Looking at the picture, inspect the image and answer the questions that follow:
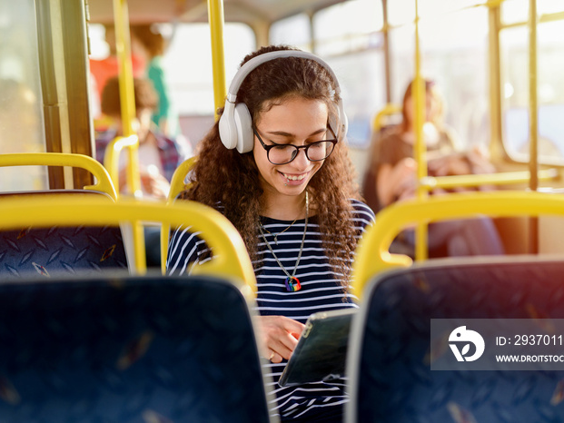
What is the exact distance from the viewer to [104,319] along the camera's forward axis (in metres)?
0.73

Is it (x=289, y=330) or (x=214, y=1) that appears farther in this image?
(x=214, y=1)

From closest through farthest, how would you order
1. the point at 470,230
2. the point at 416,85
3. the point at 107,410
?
1. the point at 107,410
2. the point at 416,85
3. the point at 470,230

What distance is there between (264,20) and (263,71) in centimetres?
530

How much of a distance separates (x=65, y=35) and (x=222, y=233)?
63.6 inches

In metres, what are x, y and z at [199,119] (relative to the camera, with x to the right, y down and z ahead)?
(-0.89, -1.00, 6.93)

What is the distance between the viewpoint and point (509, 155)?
446 centimetres

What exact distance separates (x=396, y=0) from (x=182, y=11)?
8.45ft

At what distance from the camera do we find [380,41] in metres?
5.19

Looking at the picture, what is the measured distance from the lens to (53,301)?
73 cm

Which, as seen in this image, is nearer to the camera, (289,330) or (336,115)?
(289,330)

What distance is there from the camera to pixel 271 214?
1.56 metres

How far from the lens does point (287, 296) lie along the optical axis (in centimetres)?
143

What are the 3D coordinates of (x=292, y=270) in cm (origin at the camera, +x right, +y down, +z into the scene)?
(2, 14, 146)

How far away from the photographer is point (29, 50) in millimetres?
2202

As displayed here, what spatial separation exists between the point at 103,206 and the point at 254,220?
2.47ft

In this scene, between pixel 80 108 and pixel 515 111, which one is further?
pixel 515 111

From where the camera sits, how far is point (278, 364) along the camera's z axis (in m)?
1.35

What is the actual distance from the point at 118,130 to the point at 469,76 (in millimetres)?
2682

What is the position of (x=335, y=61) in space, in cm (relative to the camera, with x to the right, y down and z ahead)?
(48, -135, 573)

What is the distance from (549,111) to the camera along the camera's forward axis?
12.8 ft

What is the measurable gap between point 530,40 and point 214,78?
1.58 metres

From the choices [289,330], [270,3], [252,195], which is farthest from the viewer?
[270,3]
